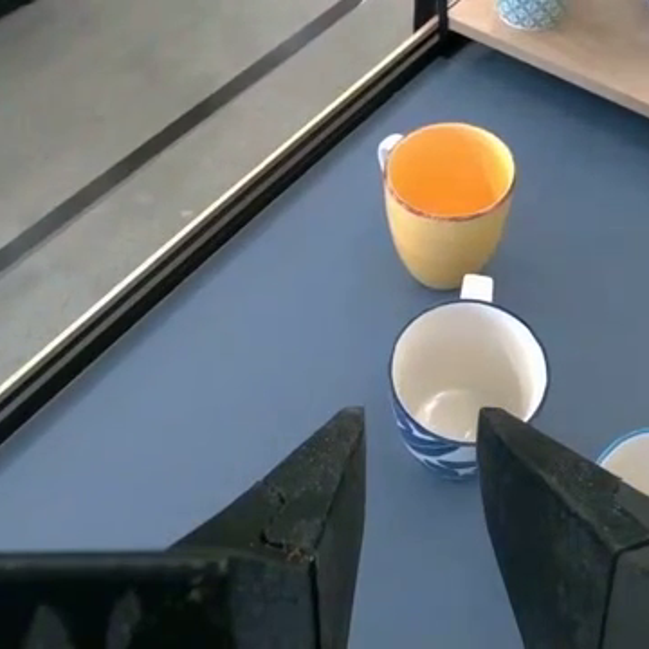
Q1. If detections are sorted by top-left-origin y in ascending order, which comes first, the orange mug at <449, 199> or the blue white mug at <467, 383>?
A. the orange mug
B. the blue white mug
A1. A.

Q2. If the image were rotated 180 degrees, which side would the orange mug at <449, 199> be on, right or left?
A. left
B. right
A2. A.

